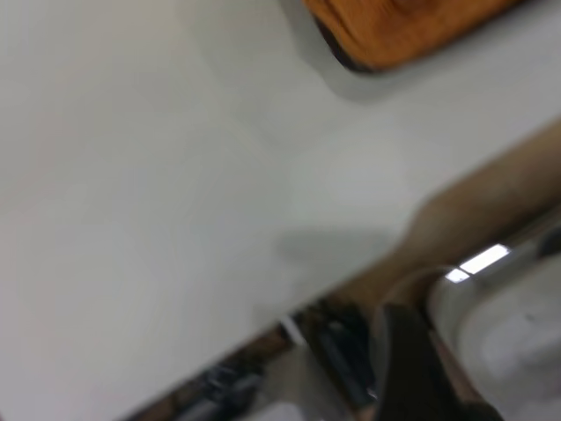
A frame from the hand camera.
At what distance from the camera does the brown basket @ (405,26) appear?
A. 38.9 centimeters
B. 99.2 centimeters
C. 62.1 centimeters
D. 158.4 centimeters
A.

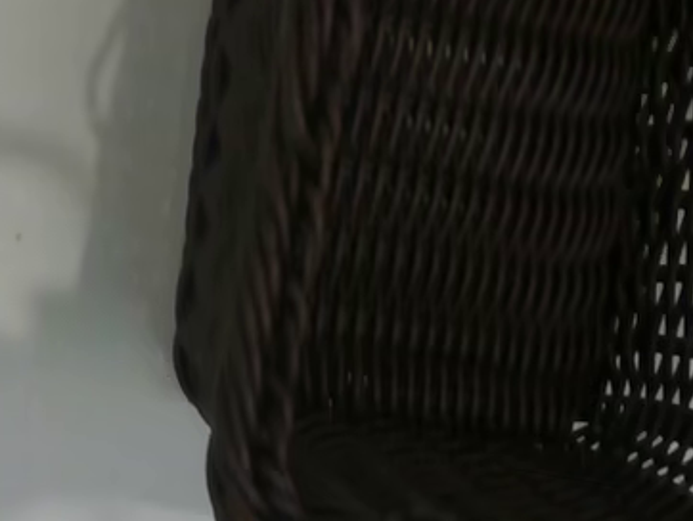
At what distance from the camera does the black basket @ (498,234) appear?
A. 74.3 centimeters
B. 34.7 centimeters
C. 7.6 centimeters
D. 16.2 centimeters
B.

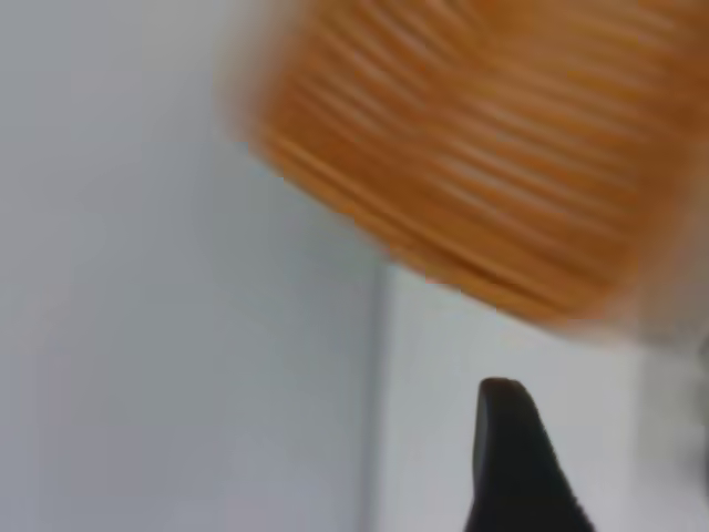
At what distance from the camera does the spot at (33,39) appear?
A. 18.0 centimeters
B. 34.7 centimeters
B.

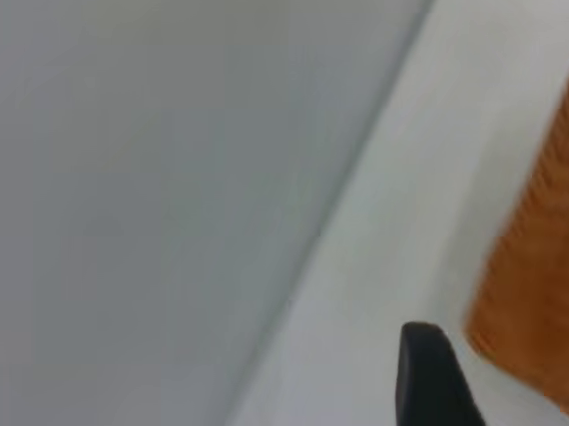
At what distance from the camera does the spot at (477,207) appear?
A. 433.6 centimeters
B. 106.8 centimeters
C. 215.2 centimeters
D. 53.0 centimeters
D.

